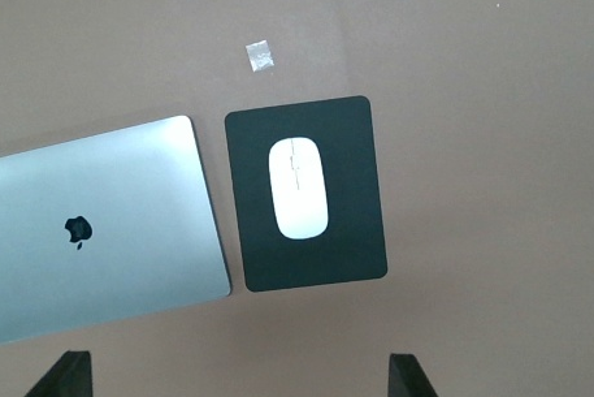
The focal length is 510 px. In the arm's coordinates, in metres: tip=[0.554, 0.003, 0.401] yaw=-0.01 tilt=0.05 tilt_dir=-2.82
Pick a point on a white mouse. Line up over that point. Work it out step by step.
White mouse: at (297, 175)
Where the gripper would land: (283, 191)
Gap right in the picture ≈ 0.016 m
Gap up in the picture ≈ 0.018 m
Picture right, in the arm's axes = (cos(yaw), sin(yaw)) = (cos(-0.01), sin(-0.01)) = (1.000, -0.010)
Picture up, in the arm's axes = (-sin(yaw), cos(yaw)) = (0.010, 1.000)
Move = gap right × picture right + gap up × picture up = 0.016 × (1.000, -0.010) + 0.018 × (0.010, 1.000) = (0.016, 0.018) m
Goal = tip + move = (0.554, 0.003) + (0.016, 0.018) = (0.570, 0.021) m
Distance to move = √(0.016² + 0.018²) = 0.024 m
Lined up before moving (within 0.02 m)? 0.024 ≥ 0.02, so no
